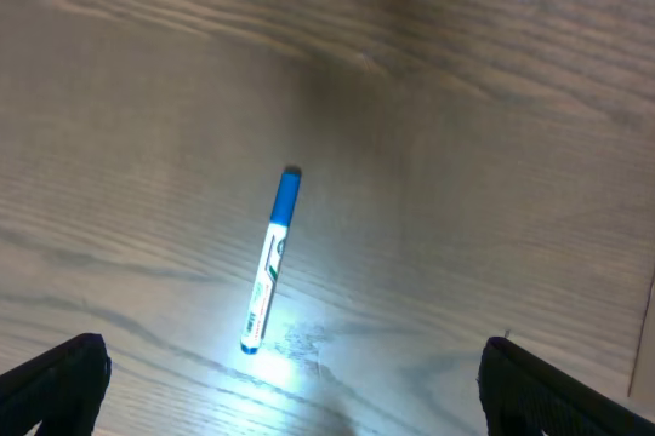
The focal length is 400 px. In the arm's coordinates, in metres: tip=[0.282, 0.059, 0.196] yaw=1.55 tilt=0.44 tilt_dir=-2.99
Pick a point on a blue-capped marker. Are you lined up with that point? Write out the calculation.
Blue-capped marker: at (273, 250)
Where the gripper would land: (308, 256)
Error right in the picture ≈ -0.025 m
Error up in the picture ≈ 0.005 m
Picture right, in the arm's axes = (cos(yaw), sin(yaw)) = (cos(1.55), sin(1.55)) = (0.021, 1.000)
Picture up, in the arm's axes = (-sin(yaw), cos(yaw)) = (-1.000, 0.021)
Move = error right × picture right + error up × picture up = -0.025 × (0.021, 1.000) + 0.005 × (-1.000, 0.021) = (-0.006, -0.025) m
New position = tip + move = (0.282, 0.059) + (-0.006, -0.025) = (0.276, 0.034) m
Length of the move = √((-0.006)² + (-0.025)²) = 0.026 m
Lined up (within 0.02 m)? 0.026 ≥ 0.02, so no
